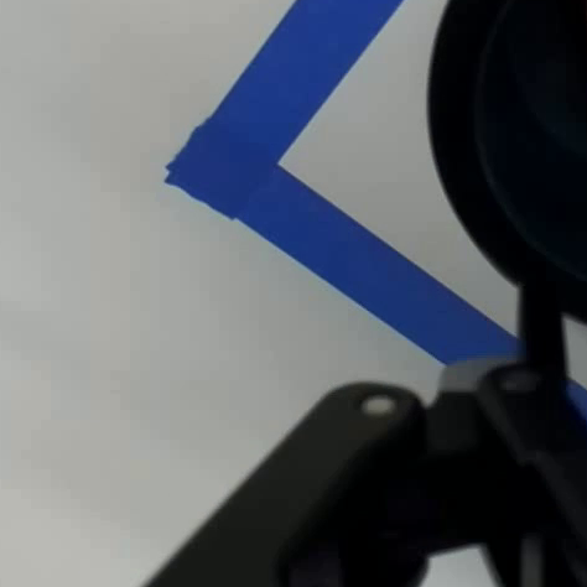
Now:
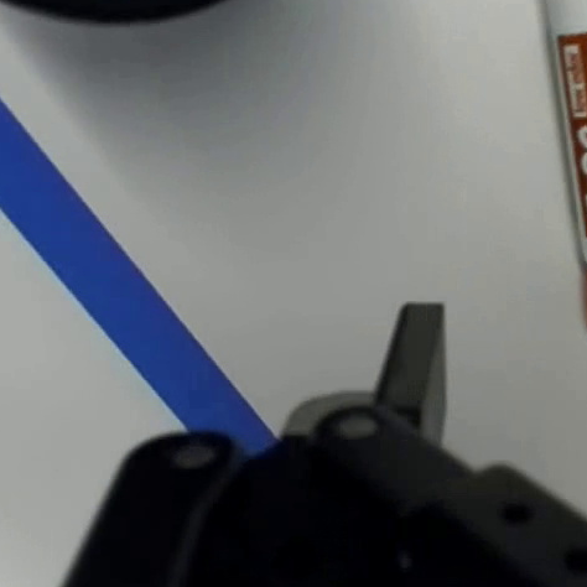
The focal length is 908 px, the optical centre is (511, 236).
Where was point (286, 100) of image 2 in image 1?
out of view
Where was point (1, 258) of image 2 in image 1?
hidden
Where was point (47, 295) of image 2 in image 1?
hidden
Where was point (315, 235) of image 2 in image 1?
out of view
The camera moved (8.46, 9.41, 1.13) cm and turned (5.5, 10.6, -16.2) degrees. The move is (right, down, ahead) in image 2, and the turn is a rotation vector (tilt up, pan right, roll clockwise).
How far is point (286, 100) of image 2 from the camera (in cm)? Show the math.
Match in image 1: out of view, so can't triangulate
Depth by eye ~ 27.9 cm
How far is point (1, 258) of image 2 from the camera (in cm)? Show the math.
Match in image 1: hidden, so can't triangulate
Depth by eye ~ 29.0 cm
